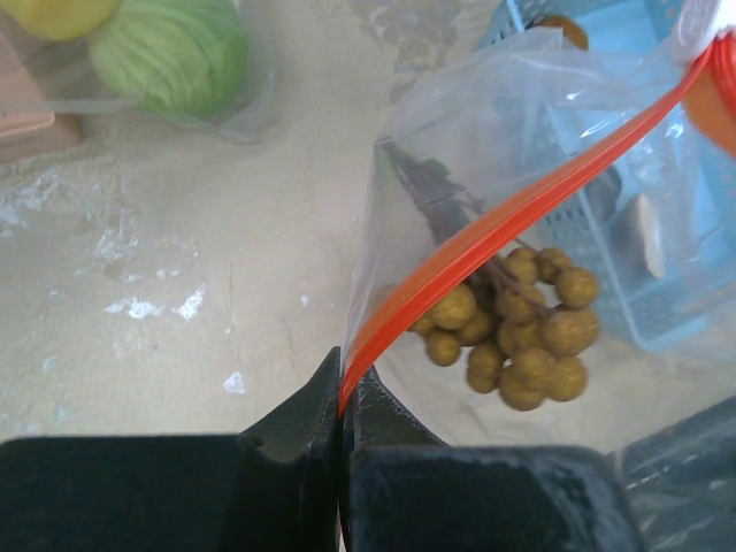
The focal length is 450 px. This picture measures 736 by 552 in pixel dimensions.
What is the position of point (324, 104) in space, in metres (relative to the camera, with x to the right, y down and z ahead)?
(-0.040, -0.145, 0.368)

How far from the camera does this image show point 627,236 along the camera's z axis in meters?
0.397

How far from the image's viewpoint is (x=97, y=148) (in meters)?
0.333

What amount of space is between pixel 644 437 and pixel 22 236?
1.827 ft

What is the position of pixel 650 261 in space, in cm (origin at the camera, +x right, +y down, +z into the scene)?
(24.8, -1.6, 39.8)

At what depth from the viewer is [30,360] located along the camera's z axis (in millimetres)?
322

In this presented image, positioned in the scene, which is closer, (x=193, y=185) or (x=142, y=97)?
(x=142, y=97)

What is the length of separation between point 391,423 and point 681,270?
0.448 meters

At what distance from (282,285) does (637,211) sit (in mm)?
310

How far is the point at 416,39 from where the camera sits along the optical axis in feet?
1.263

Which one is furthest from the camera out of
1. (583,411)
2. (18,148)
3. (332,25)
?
(583,411)

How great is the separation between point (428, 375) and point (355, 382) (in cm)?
28.1

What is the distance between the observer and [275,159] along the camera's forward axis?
0.359 m

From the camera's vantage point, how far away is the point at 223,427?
0.348 m

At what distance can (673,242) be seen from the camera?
1.384ft

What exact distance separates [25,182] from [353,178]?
0.243 meters

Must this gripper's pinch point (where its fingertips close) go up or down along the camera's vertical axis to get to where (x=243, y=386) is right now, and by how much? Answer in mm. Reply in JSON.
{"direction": "down", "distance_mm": 59}

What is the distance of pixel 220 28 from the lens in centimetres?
28.1

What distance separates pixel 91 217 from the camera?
33.1 centimetres

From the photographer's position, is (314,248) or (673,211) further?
(673,211)

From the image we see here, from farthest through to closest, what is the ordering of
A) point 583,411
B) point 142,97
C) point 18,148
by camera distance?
point 583,411, point 18,148, point 142,97

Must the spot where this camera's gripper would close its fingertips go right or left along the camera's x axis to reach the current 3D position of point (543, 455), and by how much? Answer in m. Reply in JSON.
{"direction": "right", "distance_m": 0.020}

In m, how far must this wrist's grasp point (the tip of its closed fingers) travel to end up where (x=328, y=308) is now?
0.220

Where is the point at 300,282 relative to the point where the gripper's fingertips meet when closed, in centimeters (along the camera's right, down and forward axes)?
(-5.1, -2.3, 21.4)

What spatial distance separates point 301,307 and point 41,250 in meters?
0.194

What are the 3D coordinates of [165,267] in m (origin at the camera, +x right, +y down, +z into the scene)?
(-0.160, -0.010, 0.341)

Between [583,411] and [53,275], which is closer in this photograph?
[53,275]
